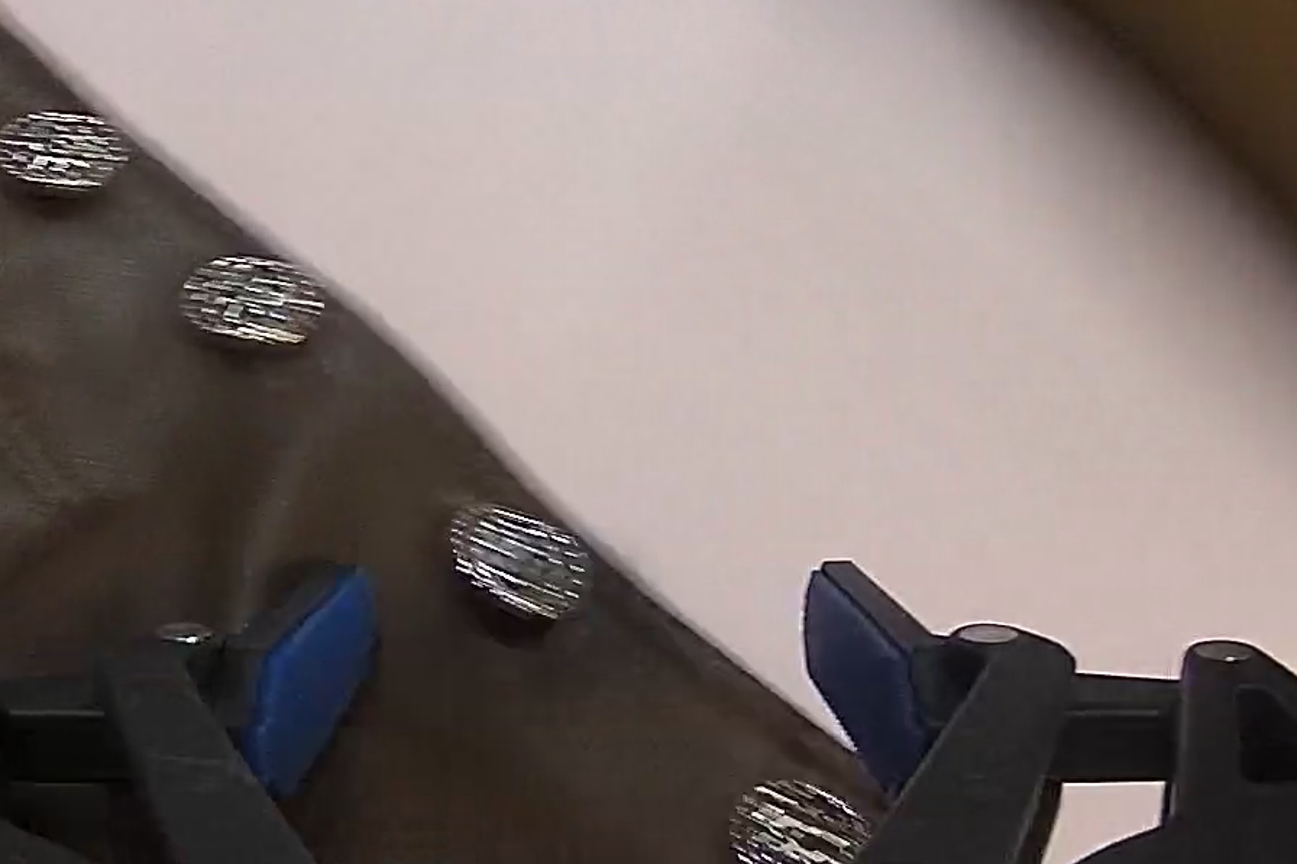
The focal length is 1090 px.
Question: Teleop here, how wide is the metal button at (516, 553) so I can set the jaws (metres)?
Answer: Around 0.017 metres.

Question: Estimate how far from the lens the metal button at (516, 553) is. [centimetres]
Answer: Around 18.7 centimetres.

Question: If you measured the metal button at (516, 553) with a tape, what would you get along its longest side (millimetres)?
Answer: Around 26 millimetres.

